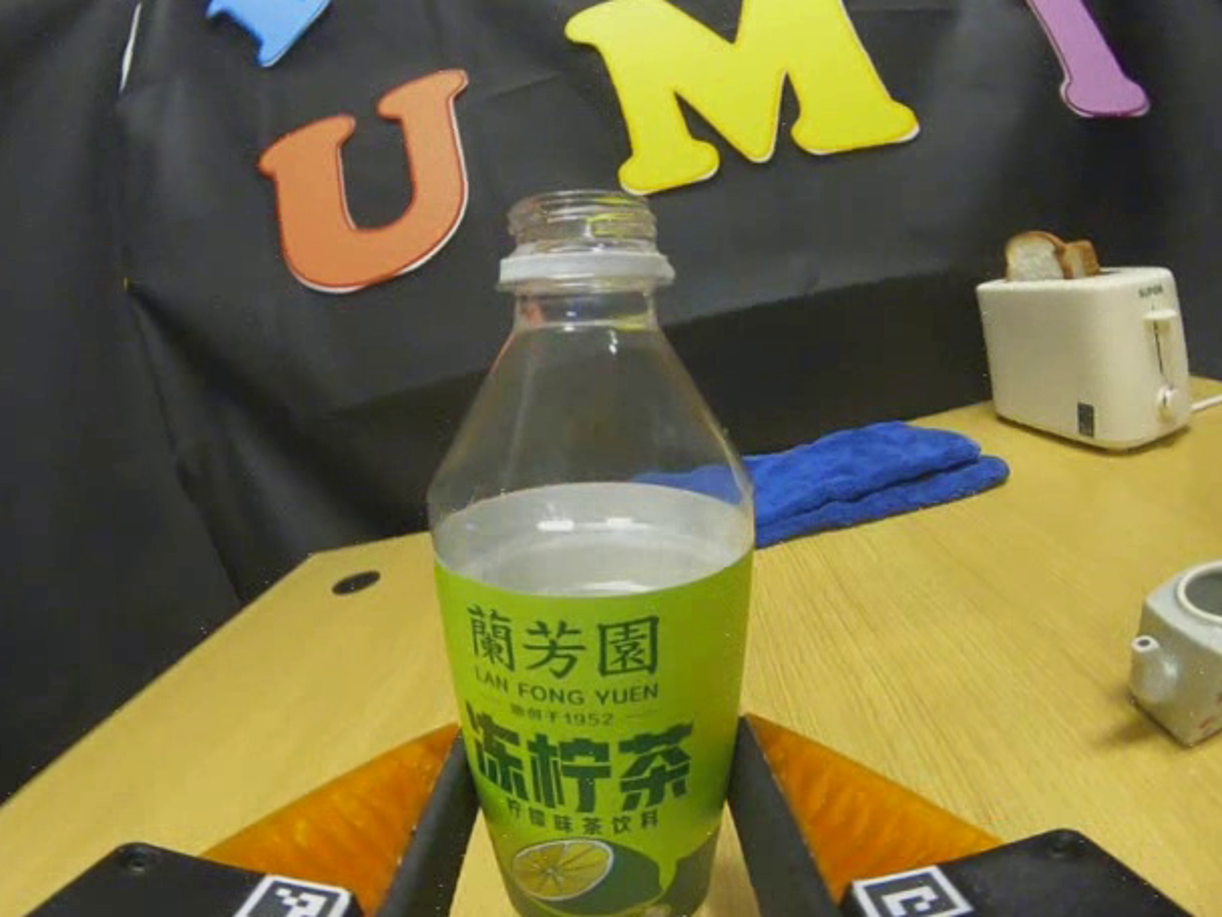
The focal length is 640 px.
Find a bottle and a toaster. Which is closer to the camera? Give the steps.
Bottle: pixel (589, 501), depth ≈ 10.3 cm
Toaster: pixel (1090, 381), depth ≈ 43.0 cm
Compare the depths: 10.3 < 43.0
Closer: bottle
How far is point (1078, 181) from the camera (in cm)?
55.1
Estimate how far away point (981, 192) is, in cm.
61.8
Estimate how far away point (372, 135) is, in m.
0.709
